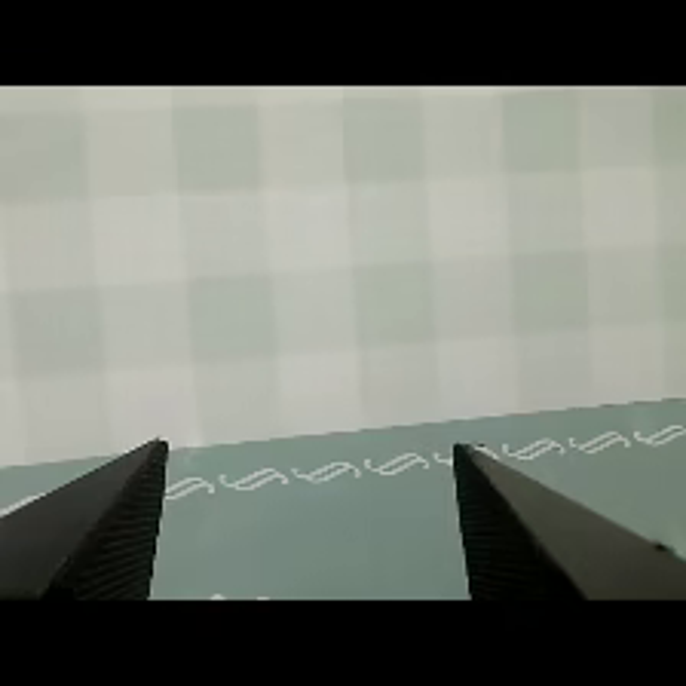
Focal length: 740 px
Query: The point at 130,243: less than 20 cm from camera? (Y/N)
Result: N
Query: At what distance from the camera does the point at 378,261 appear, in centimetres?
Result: 34.9 cm, roughly.
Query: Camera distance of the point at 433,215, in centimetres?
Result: Roughly 35.2 cm.
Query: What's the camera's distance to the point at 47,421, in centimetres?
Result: 33.3 cm, roughly.
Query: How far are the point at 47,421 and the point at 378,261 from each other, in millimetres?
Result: Close to 169 mm.
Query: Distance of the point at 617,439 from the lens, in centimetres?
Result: About 37.0 cm from the camera.
